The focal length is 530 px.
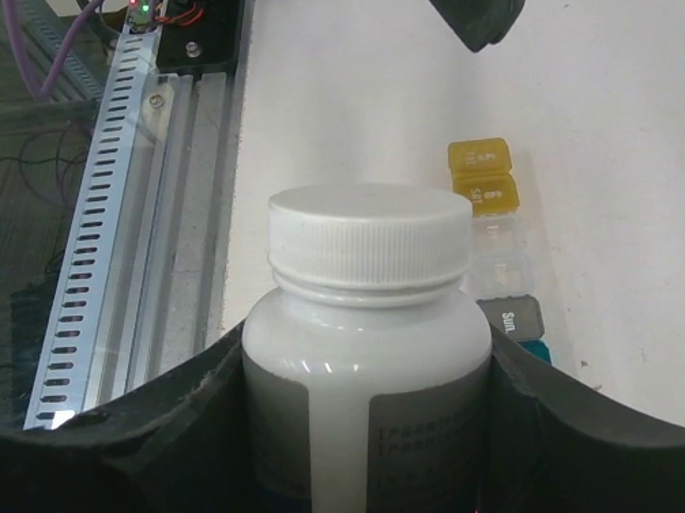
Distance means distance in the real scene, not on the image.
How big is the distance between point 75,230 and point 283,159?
16.9cm

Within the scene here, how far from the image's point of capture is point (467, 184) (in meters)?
0.352

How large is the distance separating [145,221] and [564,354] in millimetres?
314

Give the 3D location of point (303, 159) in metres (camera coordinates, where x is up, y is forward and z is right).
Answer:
(0.074, 0.409, -0.030)

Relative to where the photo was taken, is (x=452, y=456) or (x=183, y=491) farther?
(x=452, y=456)

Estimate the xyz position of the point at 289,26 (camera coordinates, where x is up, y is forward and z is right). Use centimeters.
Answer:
(20.4, 47.1, -4.6)

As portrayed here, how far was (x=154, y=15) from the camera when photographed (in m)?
0.504

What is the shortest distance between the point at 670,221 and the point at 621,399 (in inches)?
5.08

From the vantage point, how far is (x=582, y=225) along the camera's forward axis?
352 mm

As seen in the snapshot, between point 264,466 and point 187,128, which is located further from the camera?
point 187,128

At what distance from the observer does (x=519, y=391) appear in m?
0.086

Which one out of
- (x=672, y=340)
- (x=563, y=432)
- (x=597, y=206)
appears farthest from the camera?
(x=597, y=206)

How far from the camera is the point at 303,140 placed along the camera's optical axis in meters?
0.416

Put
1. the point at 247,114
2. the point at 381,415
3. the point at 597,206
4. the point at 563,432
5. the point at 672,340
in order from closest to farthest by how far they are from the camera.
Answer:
1. the point at 563,432
2. the point at 381,415
3. the point at 672,340
4. the point at 597,206
5. the point at 247,114

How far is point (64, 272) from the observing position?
15.91 inches

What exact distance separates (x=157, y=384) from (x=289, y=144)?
336 mm

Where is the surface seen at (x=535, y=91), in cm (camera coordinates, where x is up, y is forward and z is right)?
(12.8, 40.3, 15.0)

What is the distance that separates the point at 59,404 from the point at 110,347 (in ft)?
0.156

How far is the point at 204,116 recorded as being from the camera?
447 mm

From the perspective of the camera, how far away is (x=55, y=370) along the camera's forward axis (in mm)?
369

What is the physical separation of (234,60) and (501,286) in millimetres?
296

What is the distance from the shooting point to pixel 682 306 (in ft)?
1.047
